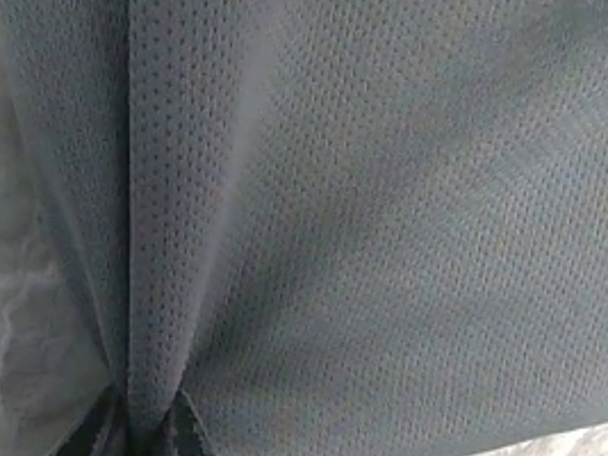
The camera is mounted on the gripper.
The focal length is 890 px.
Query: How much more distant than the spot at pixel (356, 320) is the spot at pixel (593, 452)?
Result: 84 mm
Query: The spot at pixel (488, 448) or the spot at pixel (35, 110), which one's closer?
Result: the spot at pixel (35, 110)
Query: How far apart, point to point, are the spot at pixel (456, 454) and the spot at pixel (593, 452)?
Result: 68 mm
